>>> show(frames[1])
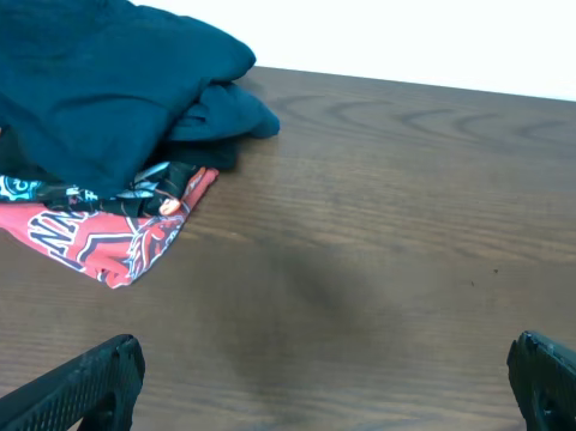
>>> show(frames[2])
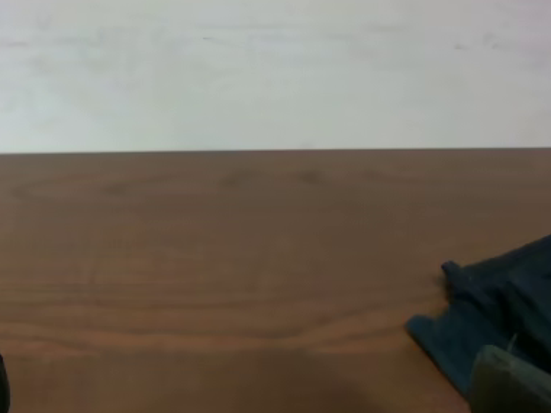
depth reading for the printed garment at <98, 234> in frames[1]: 42 cm
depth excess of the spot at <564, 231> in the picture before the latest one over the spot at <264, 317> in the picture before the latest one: 8 cm
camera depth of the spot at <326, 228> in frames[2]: 46 cm
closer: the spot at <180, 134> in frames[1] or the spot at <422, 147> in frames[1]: The spot at <180, 134> in frames[1]
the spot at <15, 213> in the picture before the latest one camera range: 42 cm
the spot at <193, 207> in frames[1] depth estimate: 47 cm
